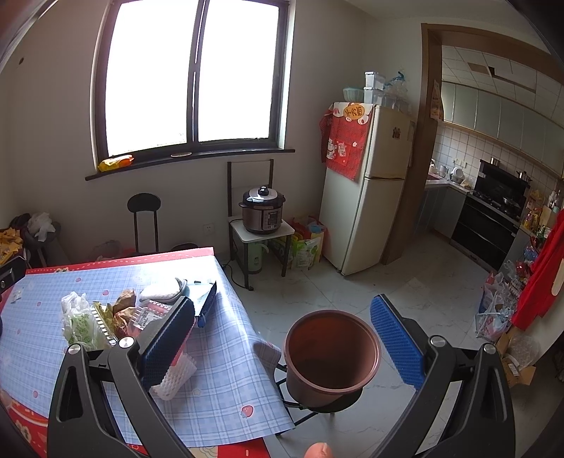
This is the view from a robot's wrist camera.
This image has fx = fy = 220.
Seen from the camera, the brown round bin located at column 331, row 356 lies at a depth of 25 in.
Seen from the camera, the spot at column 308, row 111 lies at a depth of 61 in.
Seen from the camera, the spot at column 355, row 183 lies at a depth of 57 in.
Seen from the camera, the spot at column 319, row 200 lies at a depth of 80 in.
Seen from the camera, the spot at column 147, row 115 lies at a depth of 45 in.
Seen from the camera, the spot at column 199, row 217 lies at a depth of 62 in.
